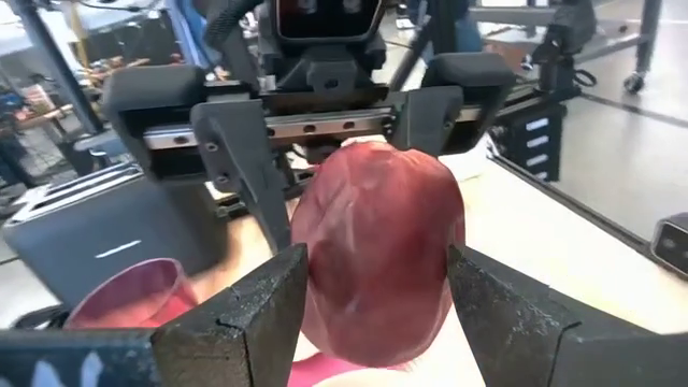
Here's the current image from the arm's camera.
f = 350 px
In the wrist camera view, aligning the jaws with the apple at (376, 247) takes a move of 0.1 cm left and 0.5 cm up.
